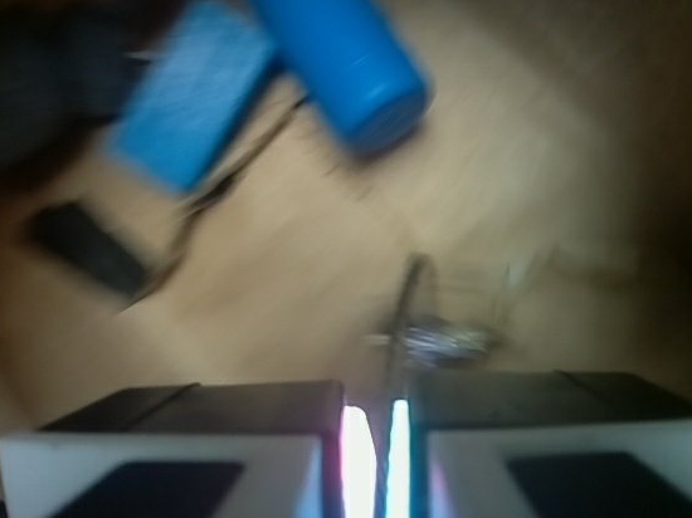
the block at pixel (185, 93) width (real) (centimetres): 3.4
object length the block at pixel (185, 93) (centimetres): 6.2
foreground pick, the block at pixel (185, 93) vs the silver keys at pixel (443, 336): block
the silver keys at pixel (443, 336) ↔ the block at pixel (185, 93) distance (centimetres): 12.3
